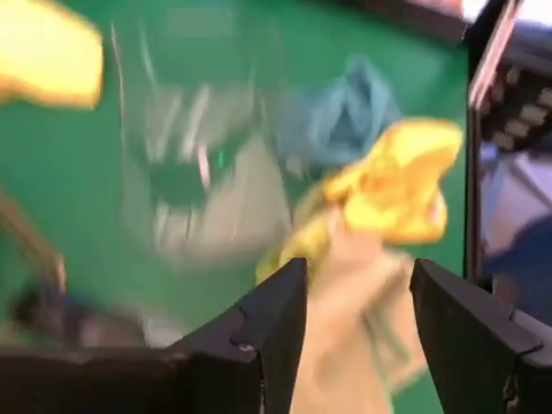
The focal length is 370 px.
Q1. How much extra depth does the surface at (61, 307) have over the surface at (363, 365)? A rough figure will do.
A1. 5 cm

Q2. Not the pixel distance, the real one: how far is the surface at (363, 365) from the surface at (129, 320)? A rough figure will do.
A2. 23 cm

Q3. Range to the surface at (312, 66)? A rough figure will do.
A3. 54 cm

